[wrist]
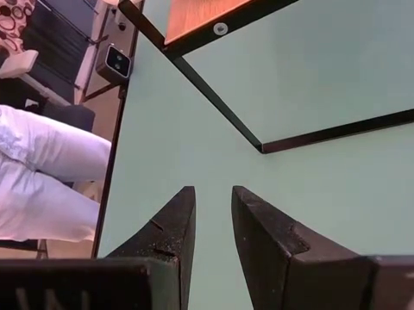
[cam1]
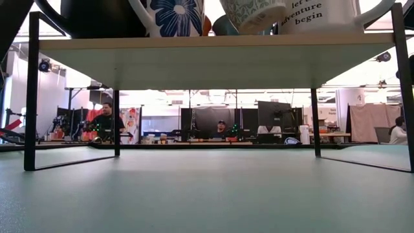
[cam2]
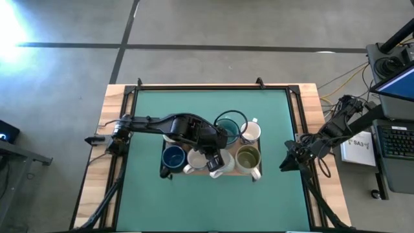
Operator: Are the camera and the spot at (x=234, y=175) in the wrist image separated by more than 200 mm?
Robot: yes
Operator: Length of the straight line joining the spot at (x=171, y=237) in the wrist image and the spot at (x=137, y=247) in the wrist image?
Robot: 9 mm
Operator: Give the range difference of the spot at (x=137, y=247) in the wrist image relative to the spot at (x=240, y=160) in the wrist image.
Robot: -223 mm
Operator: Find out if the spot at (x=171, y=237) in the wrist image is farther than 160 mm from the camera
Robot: no
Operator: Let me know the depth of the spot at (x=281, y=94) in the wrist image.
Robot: 285 mm
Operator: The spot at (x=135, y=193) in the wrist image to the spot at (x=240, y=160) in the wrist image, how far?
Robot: 148 mm
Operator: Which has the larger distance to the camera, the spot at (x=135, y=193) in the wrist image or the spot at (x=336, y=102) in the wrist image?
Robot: the spot at (x=135, y=193) in the wrist image
